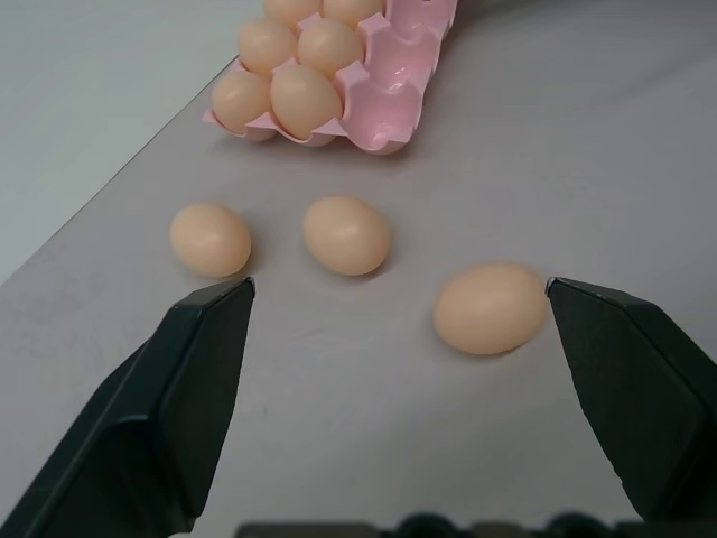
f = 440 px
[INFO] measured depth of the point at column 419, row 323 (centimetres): 20.8
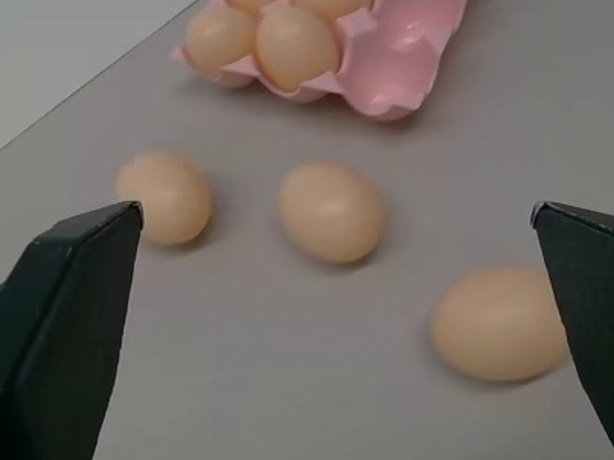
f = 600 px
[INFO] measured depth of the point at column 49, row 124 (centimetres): 33.5
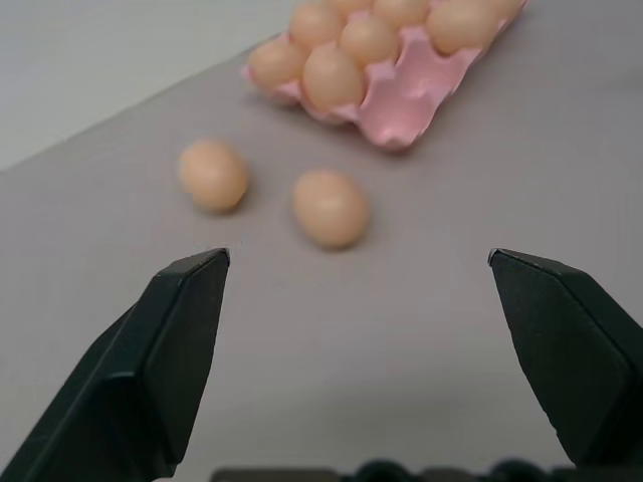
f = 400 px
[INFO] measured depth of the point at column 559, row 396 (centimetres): 7.5
